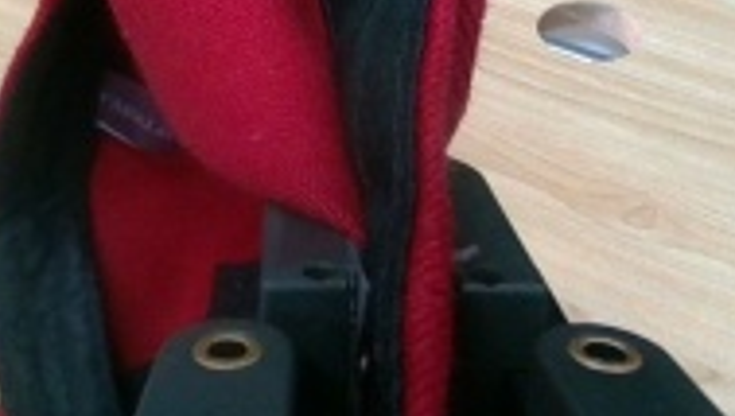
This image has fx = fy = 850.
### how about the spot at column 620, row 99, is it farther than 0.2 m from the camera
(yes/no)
yes

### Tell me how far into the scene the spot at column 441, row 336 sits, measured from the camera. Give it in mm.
Depth: 77 mm.

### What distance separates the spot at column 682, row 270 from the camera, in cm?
The spot at column 682, row 270 sits about 33.8 cm away.

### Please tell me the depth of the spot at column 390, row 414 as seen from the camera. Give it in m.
The spot at column 390, row 414 sits about 0.078 m away.

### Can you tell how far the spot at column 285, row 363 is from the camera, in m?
It's roughly 0.072 m from the lens.

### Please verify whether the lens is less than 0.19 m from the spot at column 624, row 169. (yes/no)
no

